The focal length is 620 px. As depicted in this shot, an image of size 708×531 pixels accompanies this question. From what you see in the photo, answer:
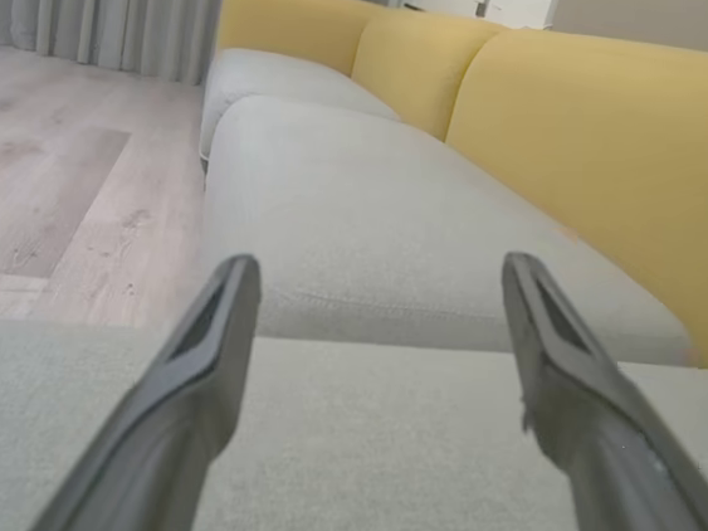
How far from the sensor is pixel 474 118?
5.042ft

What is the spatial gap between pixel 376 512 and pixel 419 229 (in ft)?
1.616

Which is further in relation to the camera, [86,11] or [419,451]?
[86,11]

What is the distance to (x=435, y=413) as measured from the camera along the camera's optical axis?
36.9 centimetres

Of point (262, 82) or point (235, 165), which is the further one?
point (262, 82)

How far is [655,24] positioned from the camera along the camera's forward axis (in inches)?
54.83

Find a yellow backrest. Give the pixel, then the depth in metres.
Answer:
[702, 173], 0.815 metres

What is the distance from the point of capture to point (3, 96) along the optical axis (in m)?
2.303

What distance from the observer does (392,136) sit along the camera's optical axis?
1.325m

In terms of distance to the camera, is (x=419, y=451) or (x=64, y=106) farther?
(x=64, y=106)

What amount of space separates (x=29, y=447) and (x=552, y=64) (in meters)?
1.220

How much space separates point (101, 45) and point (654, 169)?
3232 mm

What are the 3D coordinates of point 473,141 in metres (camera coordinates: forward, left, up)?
(1.512, -0.298, 0.311)

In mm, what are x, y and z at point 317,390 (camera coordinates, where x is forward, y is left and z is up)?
(368, 21, -73)

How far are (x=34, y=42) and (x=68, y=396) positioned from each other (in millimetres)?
3572

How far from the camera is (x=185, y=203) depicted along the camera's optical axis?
5.534 feet

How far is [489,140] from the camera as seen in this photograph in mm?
1431

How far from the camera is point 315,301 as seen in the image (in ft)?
1.951
